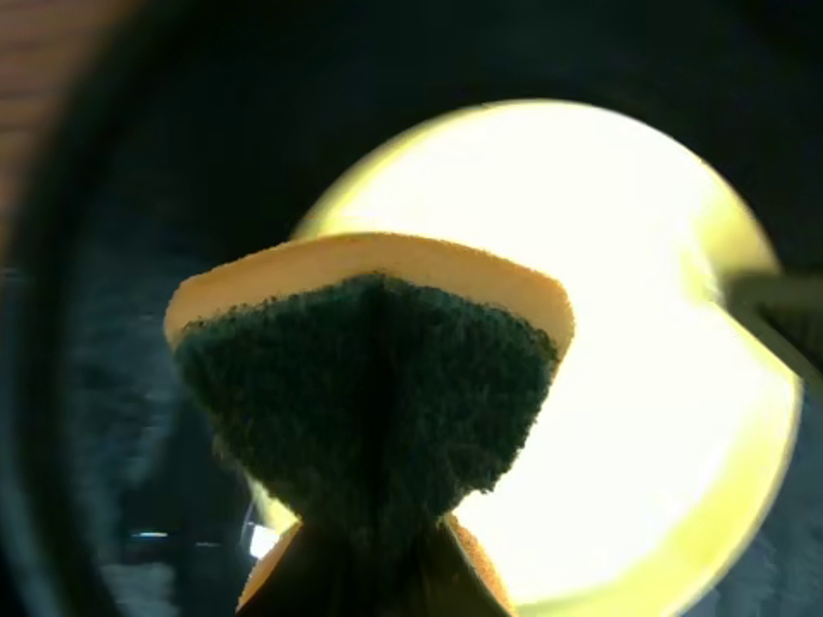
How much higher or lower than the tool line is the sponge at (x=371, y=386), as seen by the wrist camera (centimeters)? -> up by 3 cm
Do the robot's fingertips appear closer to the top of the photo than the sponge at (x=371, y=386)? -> no
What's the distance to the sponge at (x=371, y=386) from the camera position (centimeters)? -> approximately 7 cm
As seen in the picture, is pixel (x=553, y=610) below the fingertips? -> yes
